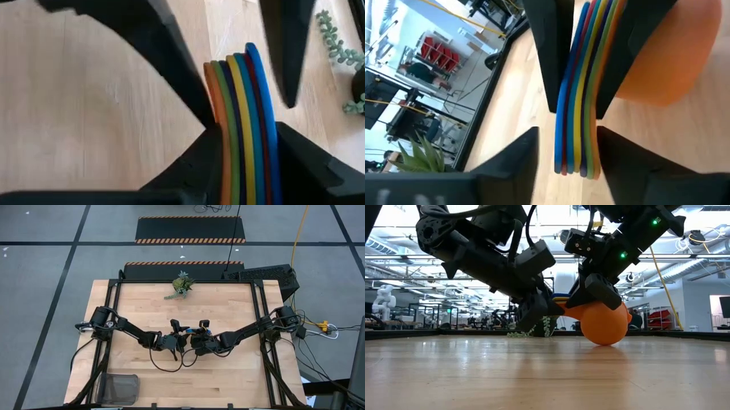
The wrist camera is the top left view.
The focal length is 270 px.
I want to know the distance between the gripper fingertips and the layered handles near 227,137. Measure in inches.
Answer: 0.7 inches.
